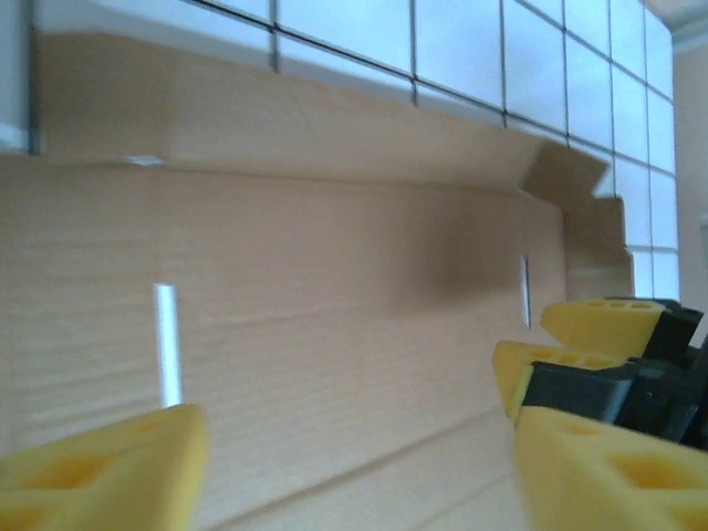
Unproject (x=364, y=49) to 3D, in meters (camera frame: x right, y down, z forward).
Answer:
(0.007, -0.128, 0.256)

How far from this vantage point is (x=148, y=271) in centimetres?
18.1

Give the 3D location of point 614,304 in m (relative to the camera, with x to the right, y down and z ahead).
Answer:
(0.153, 0.021, 0.254)

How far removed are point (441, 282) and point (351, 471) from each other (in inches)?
5.09

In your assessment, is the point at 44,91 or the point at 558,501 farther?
the point at 44,91

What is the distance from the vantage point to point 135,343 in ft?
0.581

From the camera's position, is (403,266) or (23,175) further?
(403,266)

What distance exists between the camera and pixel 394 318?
264mm

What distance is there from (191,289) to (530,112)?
313 mm

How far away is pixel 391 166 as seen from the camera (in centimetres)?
26.6

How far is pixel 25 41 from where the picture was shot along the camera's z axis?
15.8 cm

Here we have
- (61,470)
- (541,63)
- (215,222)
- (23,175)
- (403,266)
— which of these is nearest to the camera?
(61,470)

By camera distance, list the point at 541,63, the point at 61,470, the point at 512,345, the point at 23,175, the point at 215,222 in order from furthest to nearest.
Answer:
the point at 541,63 → the point at 512,345 → the point at 215,222 → the point at 23,175 → the point at 61,470

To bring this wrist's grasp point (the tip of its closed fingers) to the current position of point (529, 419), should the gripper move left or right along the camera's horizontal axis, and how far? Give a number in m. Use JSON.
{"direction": "right", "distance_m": 0.034}

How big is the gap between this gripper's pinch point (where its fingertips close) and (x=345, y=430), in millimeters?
156

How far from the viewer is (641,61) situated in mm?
516

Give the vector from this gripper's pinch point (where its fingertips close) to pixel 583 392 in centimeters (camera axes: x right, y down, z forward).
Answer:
(9.3, 1.6, 8.3)

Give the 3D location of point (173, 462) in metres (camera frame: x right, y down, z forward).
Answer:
(-0.033, 0.036, 0.080)

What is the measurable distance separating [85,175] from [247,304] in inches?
3.35

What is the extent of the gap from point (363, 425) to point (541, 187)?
23.9cm

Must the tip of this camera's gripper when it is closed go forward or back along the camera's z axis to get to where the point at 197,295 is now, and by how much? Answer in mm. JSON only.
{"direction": "forward", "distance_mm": 99}

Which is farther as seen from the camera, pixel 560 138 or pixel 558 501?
pixel 560 138

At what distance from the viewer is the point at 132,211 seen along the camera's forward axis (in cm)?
17.8

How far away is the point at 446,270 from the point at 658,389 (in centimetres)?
14.8

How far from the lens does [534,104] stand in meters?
0.369

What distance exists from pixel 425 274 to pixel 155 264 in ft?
0.534

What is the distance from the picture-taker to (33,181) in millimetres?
158
